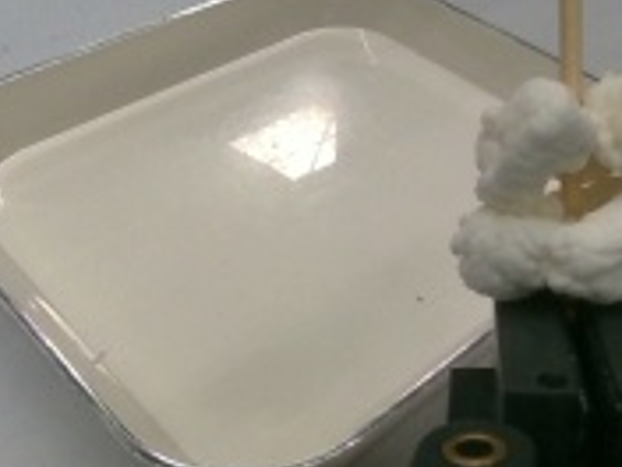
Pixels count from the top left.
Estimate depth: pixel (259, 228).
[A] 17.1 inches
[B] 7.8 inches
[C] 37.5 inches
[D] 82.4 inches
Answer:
[B]
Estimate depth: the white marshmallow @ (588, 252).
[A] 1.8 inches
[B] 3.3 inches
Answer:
[B]
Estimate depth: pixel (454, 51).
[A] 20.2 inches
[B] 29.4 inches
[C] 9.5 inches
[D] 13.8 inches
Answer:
[C]
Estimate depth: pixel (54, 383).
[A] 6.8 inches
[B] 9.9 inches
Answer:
[A]
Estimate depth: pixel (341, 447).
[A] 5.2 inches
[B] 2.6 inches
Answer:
[A]
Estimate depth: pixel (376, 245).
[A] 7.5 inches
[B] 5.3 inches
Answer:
[A]
